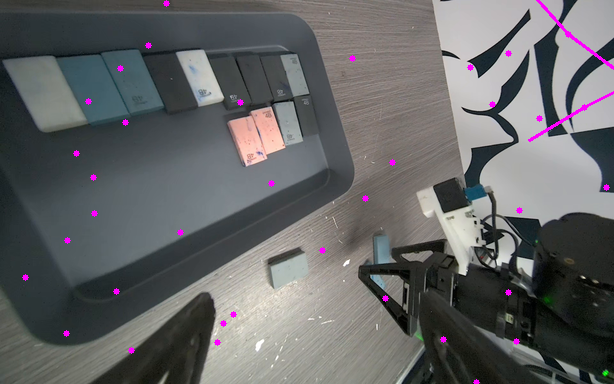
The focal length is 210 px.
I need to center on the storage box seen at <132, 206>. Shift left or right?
Left
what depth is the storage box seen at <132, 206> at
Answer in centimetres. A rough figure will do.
18 cm
